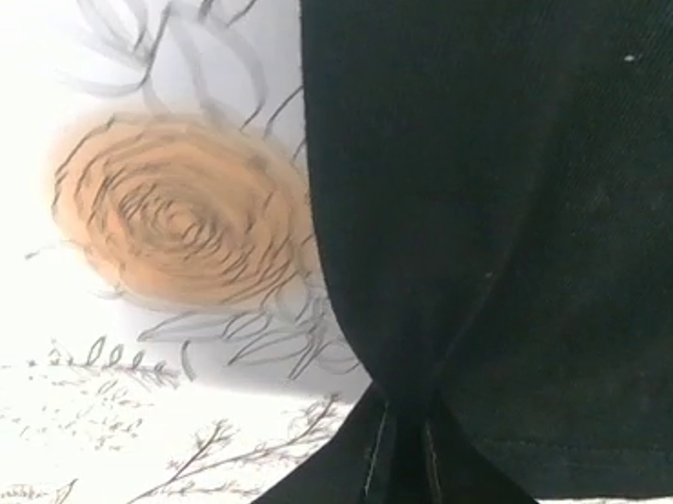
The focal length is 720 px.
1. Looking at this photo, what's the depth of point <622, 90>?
9 centimeters
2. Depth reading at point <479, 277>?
11 centimeters
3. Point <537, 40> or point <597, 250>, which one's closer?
point <537, 40>
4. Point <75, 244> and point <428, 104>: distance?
6 centimeters
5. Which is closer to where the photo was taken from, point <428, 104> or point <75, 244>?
point <428, 104>
